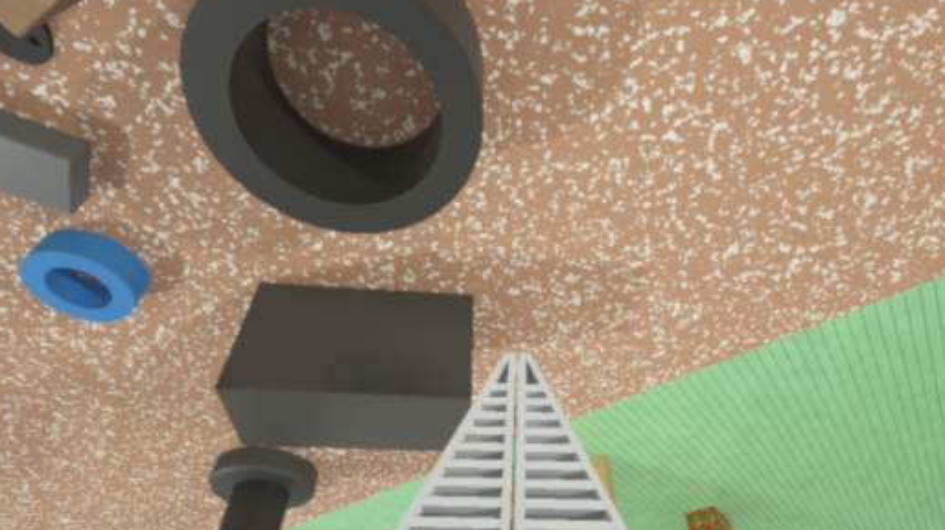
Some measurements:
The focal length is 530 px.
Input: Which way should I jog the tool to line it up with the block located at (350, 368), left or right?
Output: My answer: left.
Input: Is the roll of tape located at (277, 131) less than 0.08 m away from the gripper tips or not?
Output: no
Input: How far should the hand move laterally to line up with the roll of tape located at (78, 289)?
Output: It's 0.256 m left.
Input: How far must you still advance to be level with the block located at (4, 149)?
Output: Estimated 0.118 m.
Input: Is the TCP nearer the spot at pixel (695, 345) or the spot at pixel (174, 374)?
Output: the spot at pixel (695, 345)
